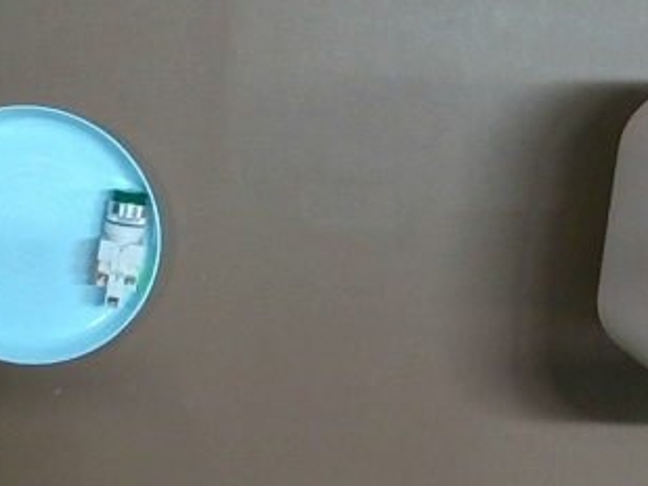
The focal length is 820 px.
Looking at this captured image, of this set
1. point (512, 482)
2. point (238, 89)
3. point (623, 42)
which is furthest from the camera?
point (512, 482)

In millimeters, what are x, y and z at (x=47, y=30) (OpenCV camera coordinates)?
(-190, -147, 539)

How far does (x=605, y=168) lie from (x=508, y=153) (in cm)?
7.3

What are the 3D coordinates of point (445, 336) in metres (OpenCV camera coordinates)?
(0.089, 0.070, 0.630)

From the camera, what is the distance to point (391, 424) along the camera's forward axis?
0.64 metres

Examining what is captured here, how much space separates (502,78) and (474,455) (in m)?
0.29

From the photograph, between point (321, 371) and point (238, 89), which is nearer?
point (238, 89)

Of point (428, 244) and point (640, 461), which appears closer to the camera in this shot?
point (428, 244)

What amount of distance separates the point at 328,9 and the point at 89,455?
372 millimetres

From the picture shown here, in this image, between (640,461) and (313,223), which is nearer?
(313,223)

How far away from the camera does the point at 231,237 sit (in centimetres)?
58.8

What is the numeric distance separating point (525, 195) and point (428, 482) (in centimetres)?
23.2

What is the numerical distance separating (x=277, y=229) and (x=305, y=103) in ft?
0.30

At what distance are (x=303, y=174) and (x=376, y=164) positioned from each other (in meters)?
0.05

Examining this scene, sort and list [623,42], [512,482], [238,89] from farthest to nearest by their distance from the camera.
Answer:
[512,482]
[623,42]
[238,89]

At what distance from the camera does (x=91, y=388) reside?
59.0 centimetres

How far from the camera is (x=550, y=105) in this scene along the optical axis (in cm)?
61.2

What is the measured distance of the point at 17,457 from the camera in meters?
0.59

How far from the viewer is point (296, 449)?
62.6 centimetres

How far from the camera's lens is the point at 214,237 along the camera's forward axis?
58.6cm

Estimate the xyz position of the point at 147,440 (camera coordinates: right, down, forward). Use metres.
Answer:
(-0.134, 0.152, 0.605)

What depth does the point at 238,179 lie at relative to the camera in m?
0.58

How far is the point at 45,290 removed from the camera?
56.8 centimetres
